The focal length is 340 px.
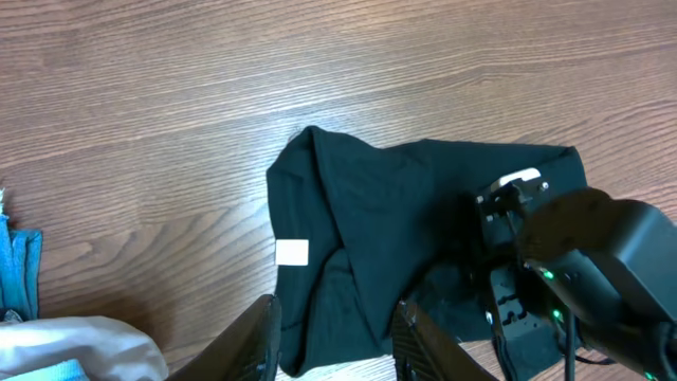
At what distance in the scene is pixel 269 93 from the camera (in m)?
0.383

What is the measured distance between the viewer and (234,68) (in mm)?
376

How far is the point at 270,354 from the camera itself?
0.284 ft

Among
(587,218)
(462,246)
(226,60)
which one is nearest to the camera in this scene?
(587,218)

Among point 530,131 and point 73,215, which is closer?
point 73,215

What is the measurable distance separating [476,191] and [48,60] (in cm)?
48.2

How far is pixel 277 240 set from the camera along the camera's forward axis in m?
0.370

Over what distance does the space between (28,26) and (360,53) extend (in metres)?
0.337

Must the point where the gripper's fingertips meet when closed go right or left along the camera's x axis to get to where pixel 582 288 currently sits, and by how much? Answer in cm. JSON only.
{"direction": "right", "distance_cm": 13.6}

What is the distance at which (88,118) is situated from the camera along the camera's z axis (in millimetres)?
336

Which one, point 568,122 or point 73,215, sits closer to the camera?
point 73,215

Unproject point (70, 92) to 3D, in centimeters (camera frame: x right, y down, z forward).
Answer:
(-26.5, -9.7, 33.4)

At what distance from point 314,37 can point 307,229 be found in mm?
223

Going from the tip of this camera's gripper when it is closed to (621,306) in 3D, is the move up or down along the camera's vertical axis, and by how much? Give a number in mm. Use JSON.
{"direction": "down", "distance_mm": 29}

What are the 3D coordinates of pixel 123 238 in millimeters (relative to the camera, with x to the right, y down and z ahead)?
(-213, 46, 335)

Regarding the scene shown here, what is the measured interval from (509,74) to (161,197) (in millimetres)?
459

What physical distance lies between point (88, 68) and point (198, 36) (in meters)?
0.112

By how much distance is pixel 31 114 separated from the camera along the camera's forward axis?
32.5 centimetres

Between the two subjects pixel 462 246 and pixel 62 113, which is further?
pixel 462 246

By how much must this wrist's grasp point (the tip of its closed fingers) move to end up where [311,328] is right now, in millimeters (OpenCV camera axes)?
(-28, 107, 256)

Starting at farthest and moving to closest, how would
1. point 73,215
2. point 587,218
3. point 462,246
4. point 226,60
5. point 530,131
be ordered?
1. point 530,131
2. point 462,246
3. point 226,60
4. point 73,215
5. point 587,218

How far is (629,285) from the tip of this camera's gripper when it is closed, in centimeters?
16.7

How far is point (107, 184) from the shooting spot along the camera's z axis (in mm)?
335

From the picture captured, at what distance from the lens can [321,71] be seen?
40.0 centimetres

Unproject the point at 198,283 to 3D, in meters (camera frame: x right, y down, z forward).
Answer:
(-0.144, 0.093, 0.348)

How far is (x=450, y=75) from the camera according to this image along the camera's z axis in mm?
443

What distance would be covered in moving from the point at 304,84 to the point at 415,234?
21.6 cm
